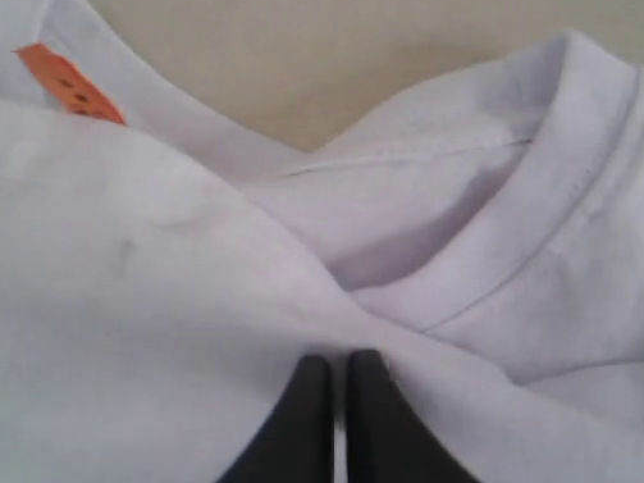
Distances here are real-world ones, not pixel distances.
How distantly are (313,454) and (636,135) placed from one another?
0.100 meters

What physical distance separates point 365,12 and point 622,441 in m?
0.122

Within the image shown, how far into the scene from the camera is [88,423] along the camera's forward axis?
145mm

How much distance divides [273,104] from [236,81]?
0.046ft

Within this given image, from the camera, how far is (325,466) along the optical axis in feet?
0.269

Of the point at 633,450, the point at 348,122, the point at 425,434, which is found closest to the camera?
the point at 425,434

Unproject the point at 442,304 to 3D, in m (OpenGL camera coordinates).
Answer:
(0.027, -0.014, -0.140)

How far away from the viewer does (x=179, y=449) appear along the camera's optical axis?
14.1cm

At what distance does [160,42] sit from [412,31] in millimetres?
76

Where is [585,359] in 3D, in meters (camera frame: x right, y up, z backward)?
(0.057, -0.025, -0.136)

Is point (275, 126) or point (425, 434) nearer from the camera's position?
point (425, 434)

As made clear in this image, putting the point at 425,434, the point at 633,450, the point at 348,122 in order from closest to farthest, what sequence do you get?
the point at 425,434 < the point at 633,450 < the point at 348,122

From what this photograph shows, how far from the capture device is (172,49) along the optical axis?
0.188 meters

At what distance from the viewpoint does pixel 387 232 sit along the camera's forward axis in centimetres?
14.4

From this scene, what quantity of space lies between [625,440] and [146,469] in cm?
10.1

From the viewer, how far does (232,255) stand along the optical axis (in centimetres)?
13.5

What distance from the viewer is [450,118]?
145 mm

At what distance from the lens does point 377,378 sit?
0.104m

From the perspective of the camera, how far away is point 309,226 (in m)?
0.144

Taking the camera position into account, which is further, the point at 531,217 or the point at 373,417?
the point at 531,217

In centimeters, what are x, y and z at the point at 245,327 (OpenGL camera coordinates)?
(-1.6, -1.8, -13.4)

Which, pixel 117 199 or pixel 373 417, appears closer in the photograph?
pixel 373 417

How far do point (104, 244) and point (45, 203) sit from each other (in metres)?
0.018
